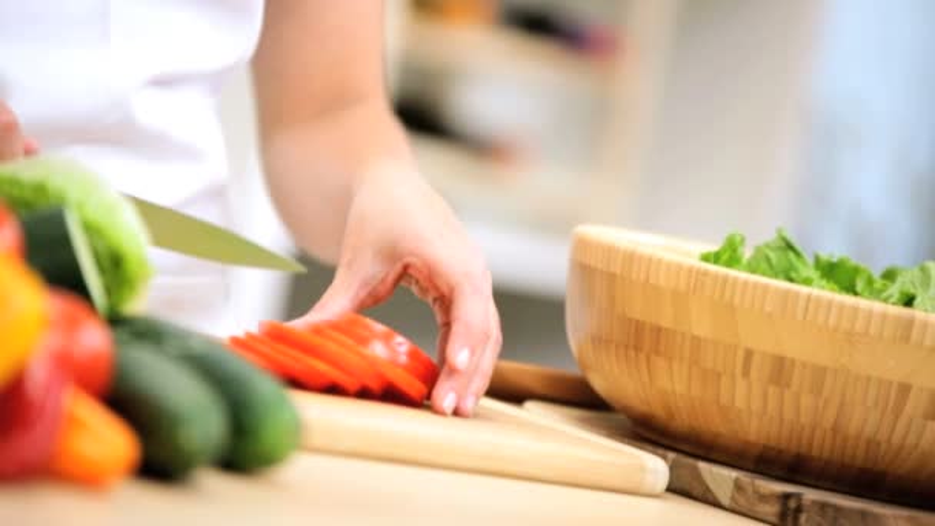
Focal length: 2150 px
The longest visible dimension of the red vegetable at x=343, y=359 is 0.4 ft.
The longest visible dimension of the tomato slice at x=328, y=354 is 0.3 ft.
In camera coordinates, the tomato slice at x=328, y=354 has a depth of 4.4 ft.
